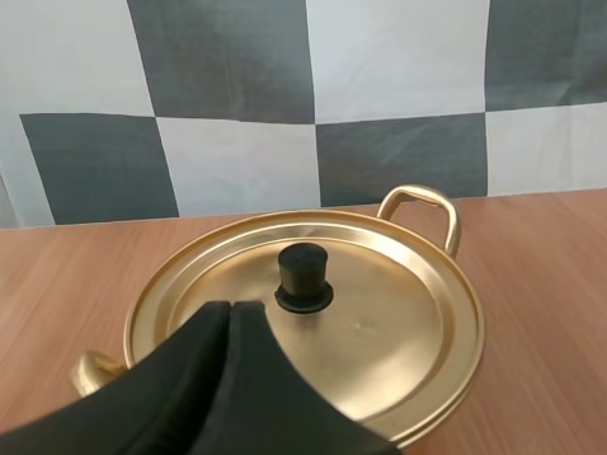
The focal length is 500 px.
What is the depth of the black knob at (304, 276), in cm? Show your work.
True size ~ 3.3 cm
Edge pixels: (304, 243), (304, 313)
Size in the image = 313 - 243 = 70 px
Distance = focal length * true size / size in the image = 500 * 3.3 / 70 = 23.6 cm
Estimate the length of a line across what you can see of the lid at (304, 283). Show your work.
True size ~ 16.8 cm
Edge pixels: (184, 246), (483, 338)
Size in the image = sqrt((483 - 184)**2 + (338 - 246)**2) = 313 px
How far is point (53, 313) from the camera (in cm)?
35.9
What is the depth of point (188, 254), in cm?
28.8
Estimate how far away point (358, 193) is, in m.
0.466
